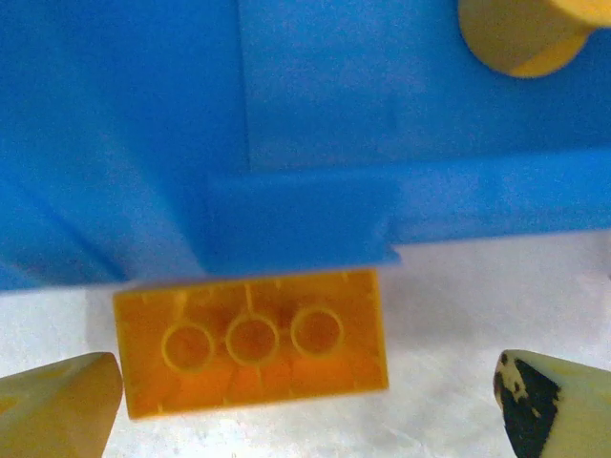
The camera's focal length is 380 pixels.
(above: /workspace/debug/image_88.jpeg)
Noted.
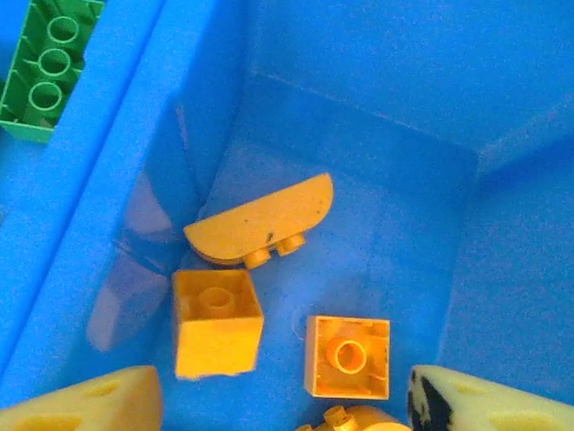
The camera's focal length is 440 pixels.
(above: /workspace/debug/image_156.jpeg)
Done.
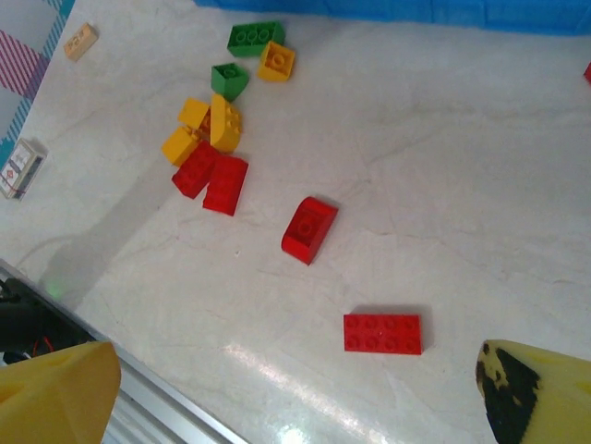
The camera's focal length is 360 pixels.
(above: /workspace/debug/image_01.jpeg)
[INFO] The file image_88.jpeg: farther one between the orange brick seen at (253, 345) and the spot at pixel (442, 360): spot at pixel (442, 360)
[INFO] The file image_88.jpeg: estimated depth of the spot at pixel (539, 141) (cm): 11.0
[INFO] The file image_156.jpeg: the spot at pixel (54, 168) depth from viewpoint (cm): 9.1
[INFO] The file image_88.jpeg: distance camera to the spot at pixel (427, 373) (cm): 11.4
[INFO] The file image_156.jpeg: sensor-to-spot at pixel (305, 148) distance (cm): 21.6
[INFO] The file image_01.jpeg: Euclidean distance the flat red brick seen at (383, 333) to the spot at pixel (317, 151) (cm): 19.2
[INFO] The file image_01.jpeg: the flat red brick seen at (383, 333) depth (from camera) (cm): 30.3
